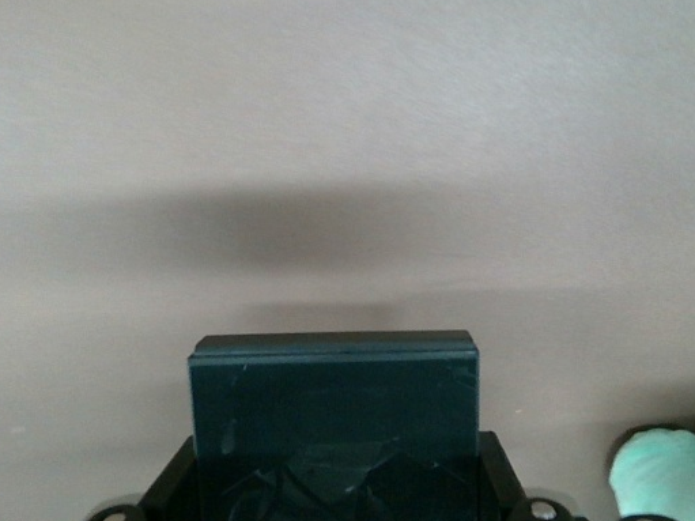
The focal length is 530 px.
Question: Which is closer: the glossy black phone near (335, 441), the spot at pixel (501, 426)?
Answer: The glossy black phone near (335, 441).

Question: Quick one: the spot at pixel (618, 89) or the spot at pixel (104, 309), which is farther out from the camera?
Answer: The spot at pixel (104, 309).

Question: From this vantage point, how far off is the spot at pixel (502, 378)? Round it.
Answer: 20 cm.

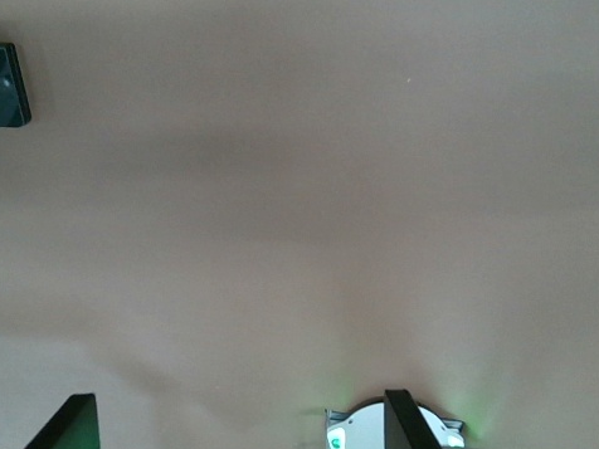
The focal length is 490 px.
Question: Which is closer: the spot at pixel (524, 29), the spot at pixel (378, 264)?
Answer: The spot at pixel (524, 29).

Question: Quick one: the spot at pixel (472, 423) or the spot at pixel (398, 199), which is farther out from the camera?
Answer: The spot at pixel (472, 423).

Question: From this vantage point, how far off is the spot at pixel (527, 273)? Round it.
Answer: 55 cm.

